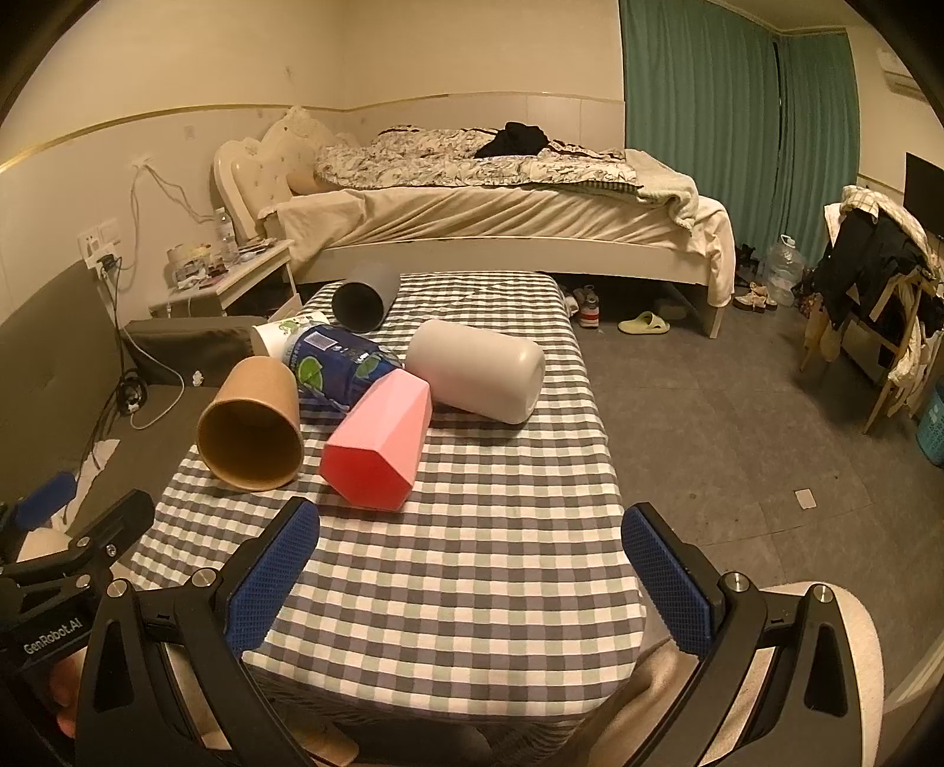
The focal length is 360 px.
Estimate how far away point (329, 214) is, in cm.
120.1
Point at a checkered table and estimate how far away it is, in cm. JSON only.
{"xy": [472, 579], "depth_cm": 19.7}
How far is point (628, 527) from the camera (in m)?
0.10
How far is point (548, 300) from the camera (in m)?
0.48
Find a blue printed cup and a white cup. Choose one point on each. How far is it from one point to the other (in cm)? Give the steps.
Blue printed cup: at (337, 366), depth ≈ 27.6 cm
White cup: at (477, 369), depth ≈ 27.0 cm
Offset across the image ≈ 11.2 cm
Depth offset = 27.6 − 27.0 = 0.6 cm
Straight-line distance = √(offset across the image² + depth offset²) = √(11.2² + 0.6²) = 11.2 cm
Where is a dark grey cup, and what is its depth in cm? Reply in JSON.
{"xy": [363, 298], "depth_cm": 42.9}
